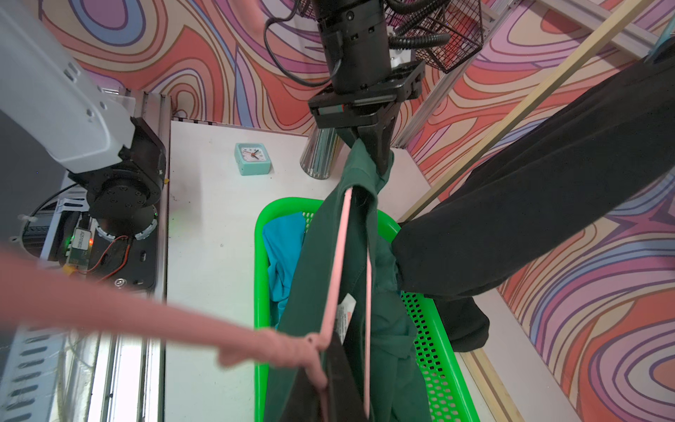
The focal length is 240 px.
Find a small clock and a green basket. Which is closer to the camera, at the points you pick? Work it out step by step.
Small clock: at (251, 155), depth: about 48.8 cm
Green basket: at (451, 405), depth: about 30.8 cm
Depths: 30.8 < 48.8
Answer: green basket
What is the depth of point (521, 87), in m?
0.583
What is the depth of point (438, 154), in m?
0.779
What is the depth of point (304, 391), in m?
0.064
